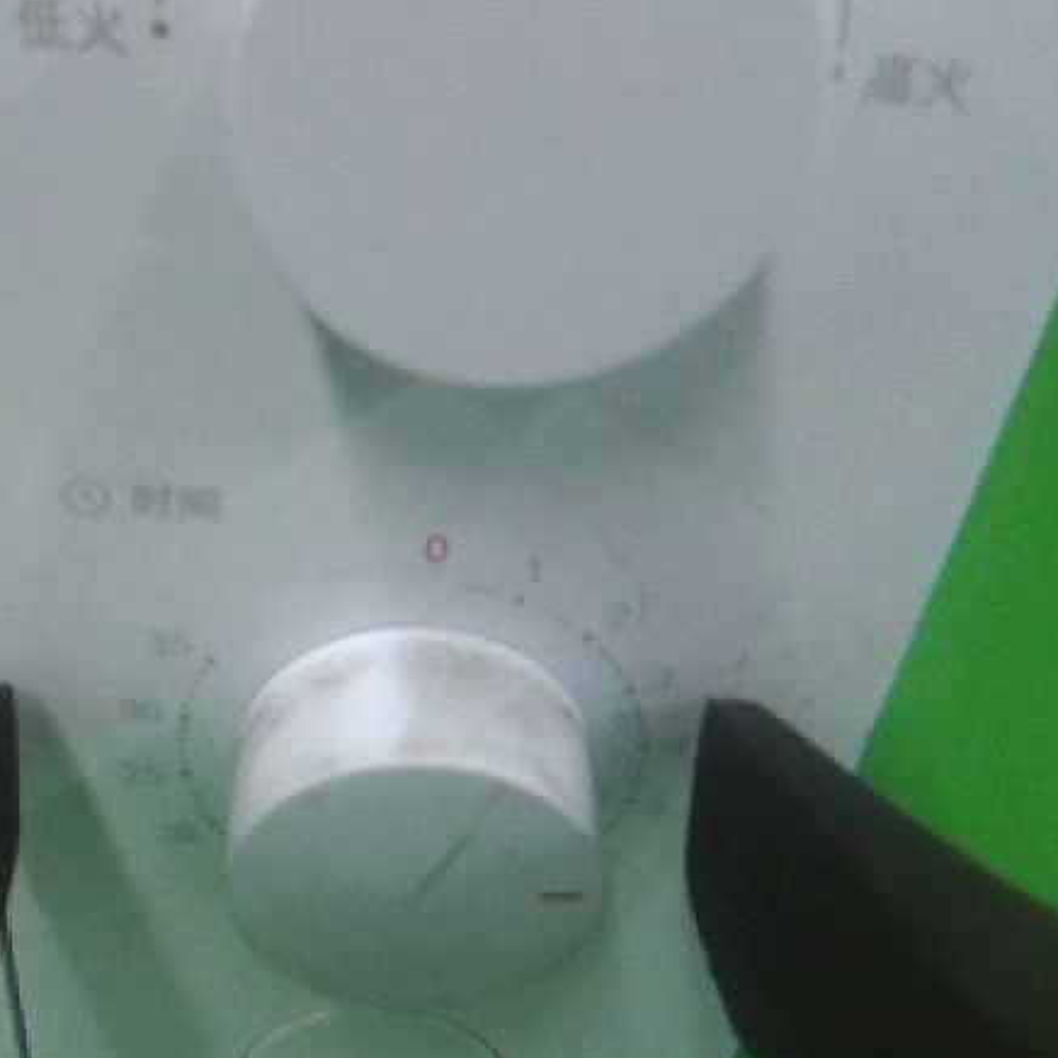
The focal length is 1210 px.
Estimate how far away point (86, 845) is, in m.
0.137
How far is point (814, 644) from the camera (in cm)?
11.9
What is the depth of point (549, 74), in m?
0.074
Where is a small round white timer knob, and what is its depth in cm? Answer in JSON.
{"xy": [406, 809], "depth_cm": 11.0}
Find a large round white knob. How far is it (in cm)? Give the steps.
Pixel: (527, 141)
Endpoints: (236, 155), (806, 155)
Apparent span = 806 - 236 = 570 px
True span ≈ 3.6 cm
Distance from the camera = focal length · true span / apparent span = 1210 · 3.6 / 570 = 7.6 cm
